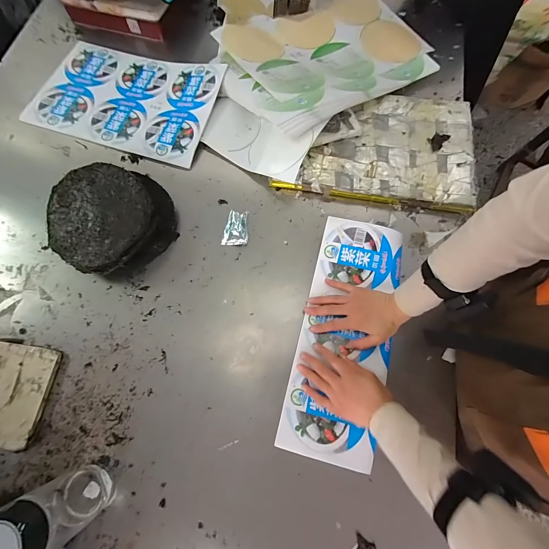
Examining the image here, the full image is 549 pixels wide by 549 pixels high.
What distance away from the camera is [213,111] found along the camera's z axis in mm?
692

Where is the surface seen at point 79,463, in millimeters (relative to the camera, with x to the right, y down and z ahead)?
(-320, 311, 480)

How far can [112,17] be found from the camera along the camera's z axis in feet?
2.487

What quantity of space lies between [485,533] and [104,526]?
1.701 feet

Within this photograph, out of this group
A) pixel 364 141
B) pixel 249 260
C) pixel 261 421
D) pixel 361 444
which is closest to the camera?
pixel 361 444

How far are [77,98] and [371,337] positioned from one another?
869mm

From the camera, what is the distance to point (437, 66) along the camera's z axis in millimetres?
748

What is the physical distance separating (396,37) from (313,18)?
234mm

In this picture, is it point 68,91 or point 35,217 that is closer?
point 35,217

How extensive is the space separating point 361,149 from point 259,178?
0.238 meters

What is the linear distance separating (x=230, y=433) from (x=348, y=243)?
406 mm

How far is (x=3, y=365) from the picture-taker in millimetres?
509

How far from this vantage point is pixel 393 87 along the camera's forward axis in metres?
0.705

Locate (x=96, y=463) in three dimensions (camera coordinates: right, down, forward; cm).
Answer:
(-29.1, 30.8, 47.7)

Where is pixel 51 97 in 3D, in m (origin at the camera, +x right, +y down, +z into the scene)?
(-0.542, -0.432, 0.706)

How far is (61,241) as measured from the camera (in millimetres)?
532

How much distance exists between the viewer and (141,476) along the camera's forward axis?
476 mm

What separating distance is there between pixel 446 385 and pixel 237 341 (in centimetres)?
38.8

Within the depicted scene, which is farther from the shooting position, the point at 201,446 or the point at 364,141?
the point at 364,141

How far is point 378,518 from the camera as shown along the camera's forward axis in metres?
0.460

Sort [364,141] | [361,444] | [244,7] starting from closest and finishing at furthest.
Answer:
1. [361,444]
2. [364,141]
3. [244,7]

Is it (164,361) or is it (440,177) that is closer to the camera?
(164,361)

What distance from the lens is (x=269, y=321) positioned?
0.559 metres
